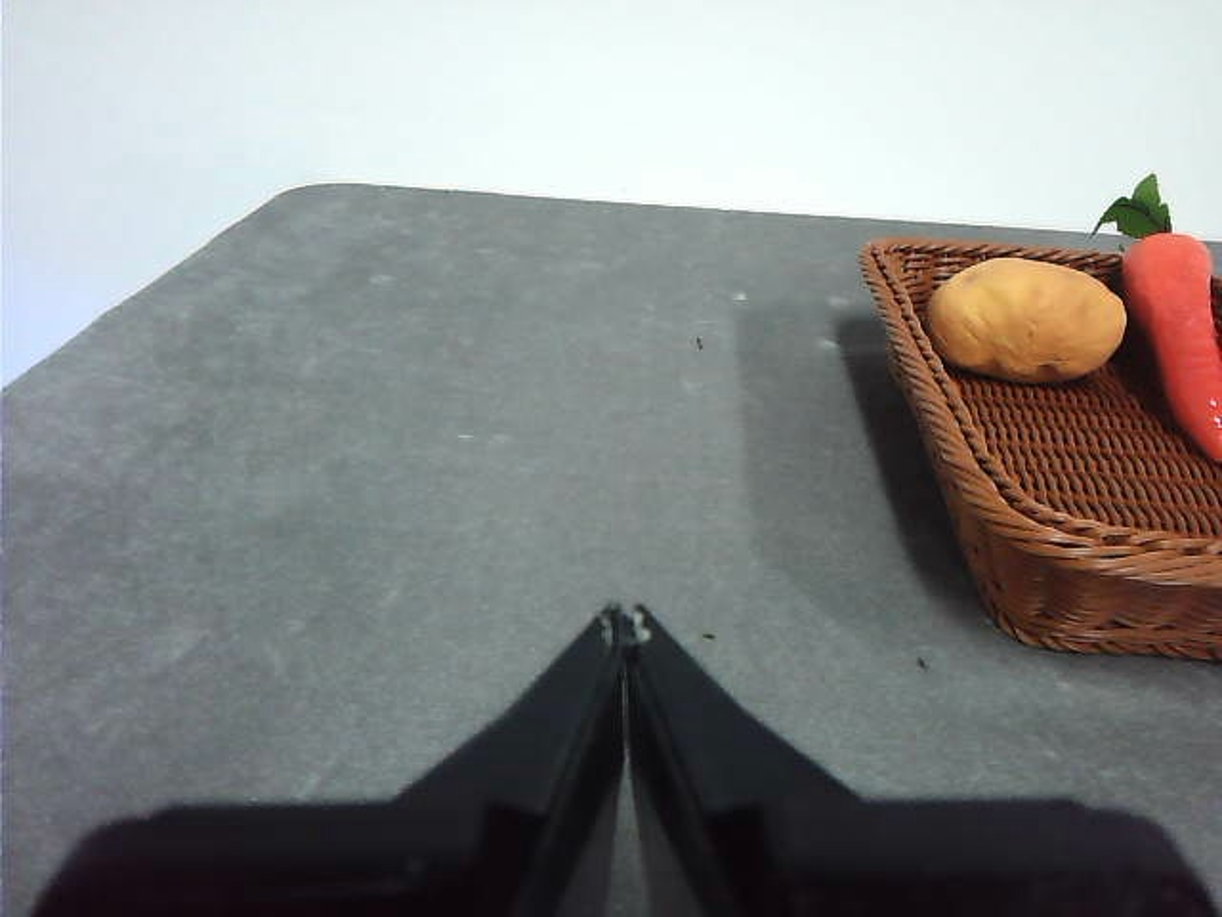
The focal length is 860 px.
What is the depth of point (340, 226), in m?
0.658
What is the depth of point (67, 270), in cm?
78.0
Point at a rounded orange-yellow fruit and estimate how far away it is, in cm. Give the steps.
Position in the image: (1026, 319)
Opposite edges: (1017, 380), (1034, 261)
Apparent span = √((1034 − 1017)² + (380 − 261)²) = 120 px
Actual span ≈ 6.0 cm
Distance = focal length × actual span / apparent span = 860 × 6.0 / 120 = 43.0 cm
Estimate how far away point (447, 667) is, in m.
0.285
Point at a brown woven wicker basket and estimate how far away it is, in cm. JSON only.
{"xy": [1070, 554], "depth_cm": 25.4}
